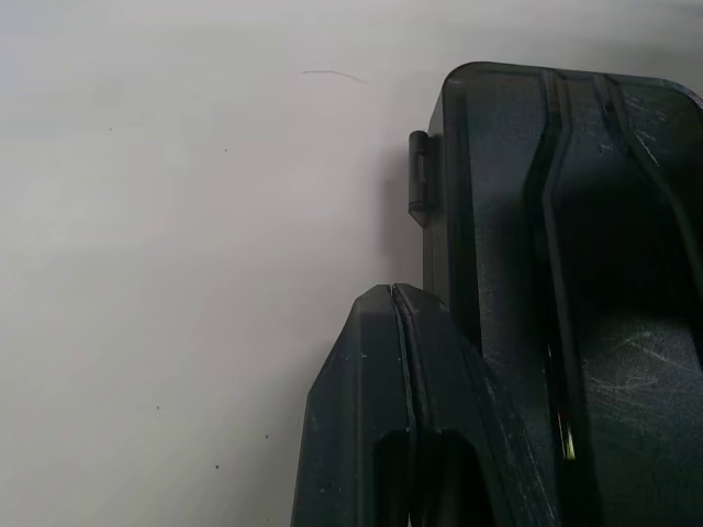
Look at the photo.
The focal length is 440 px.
the depth at the point at (604, 346) (m)? 0.08 m
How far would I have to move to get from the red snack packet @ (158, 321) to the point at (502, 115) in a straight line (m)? not in frame
Where in the image can you see the small hinge? (417, 187)
